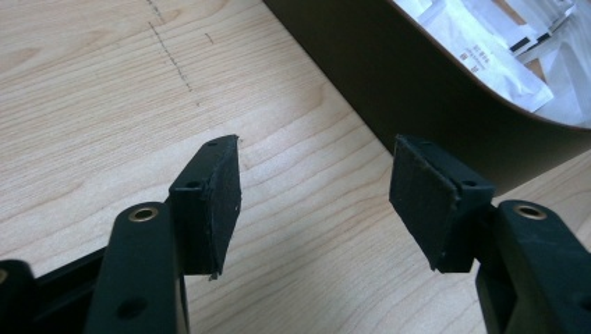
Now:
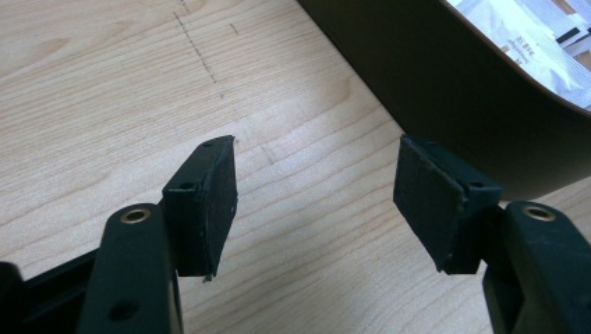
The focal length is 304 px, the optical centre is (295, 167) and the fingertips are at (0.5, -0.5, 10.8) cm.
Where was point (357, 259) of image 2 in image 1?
[332, 260]
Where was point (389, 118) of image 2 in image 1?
[361, 123]
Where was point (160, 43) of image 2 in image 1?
[135, 53]
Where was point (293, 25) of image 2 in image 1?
[267, 35]
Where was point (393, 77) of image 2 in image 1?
[363, 83]
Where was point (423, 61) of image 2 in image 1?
[389, 69]
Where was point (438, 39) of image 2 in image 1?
[401, 48]
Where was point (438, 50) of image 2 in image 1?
[401, 59]
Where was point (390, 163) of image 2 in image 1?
[363, 166]
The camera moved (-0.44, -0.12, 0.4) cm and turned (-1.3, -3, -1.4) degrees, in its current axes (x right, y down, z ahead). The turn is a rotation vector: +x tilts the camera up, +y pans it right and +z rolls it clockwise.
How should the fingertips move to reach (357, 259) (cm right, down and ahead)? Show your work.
Same point in image 1: (332, 260)
Lens distortion: small, but the point shifts too little to triangulate reliably
Depth ≈ 12.8 cm
Right of the camera = (x − centre x) × depth / focal length = (357 − 295) × 12.8 / 304 = 2.6 cm
Down from the camera = (y − centre y) × depth / focal length = (259 − 167) × 12.8 / 304 = 3.9 cm
From the fingertips = (right, down, depth) − fingertips = (2.6, 3.9, 12.8) − (0.5, -0.5, 10.8) = (2.1, 4.4, 2.0) cm
Between the fingers? no
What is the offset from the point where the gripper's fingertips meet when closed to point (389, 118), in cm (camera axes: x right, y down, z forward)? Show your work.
Same point in image 1: (361, 123)
Lens distortion: small
With the camera's turn undone = (361, 123) rotated by (1.3, 3, 1.4) degrees = (379, 117)
Parallax in x = 379 − 389 = -10 px
Pixels from centre = 379 − 295 = 84 px
Depth = (focal length × move right − pixels from centre × move ahead) / parallax = (304 × (-0.44) − 84 × 0.4) / (-10) = (-133.76 − 33.6) / (-10) = -167.36 / (-10) = 16.7 cm
Right of the camera = (x − centre x) × depth / focal length = (389 − 295) × 16.7 / 304 = 5.2 cm
Down from the camera = (y − centre y) × depth / focal length = (118 − 167) × 16.7 / 304 = -2.7 cm
From the fingertips = (right, down, depth) − fingertips = (5.2, -2.7, 16.7) − (0.5, -0.5, 10.8) = (4.7, -2.2, 5.9) cm
Between the fingers? no
